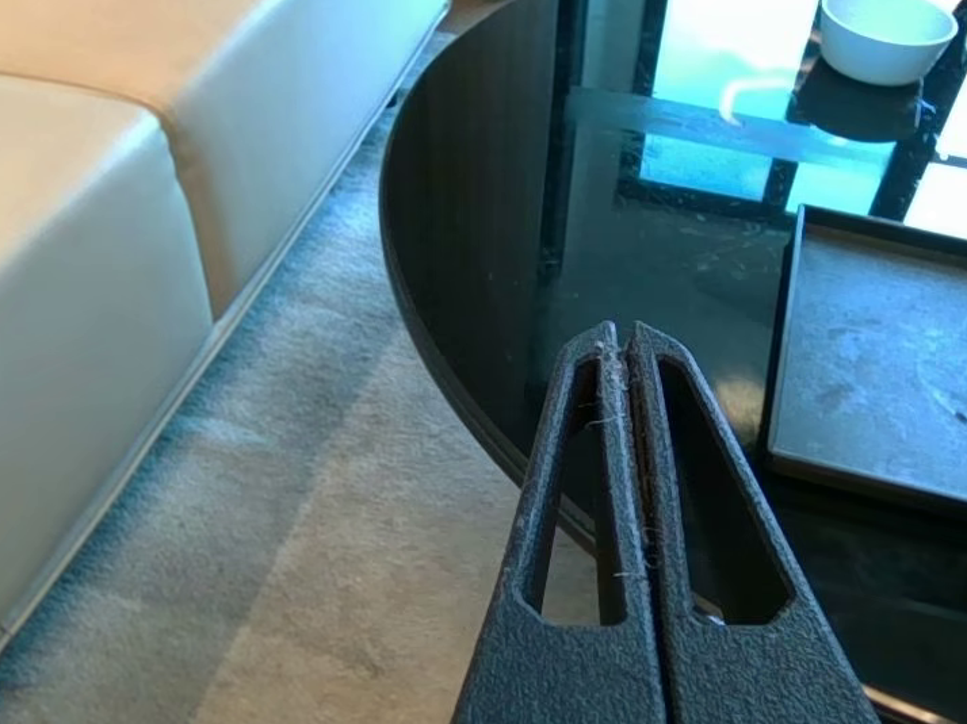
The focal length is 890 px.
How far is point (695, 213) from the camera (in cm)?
65.1
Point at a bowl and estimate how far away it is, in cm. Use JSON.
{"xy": [886, 25], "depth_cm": 85.0}
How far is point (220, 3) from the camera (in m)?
0.88
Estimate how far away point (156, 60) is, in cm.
80.7
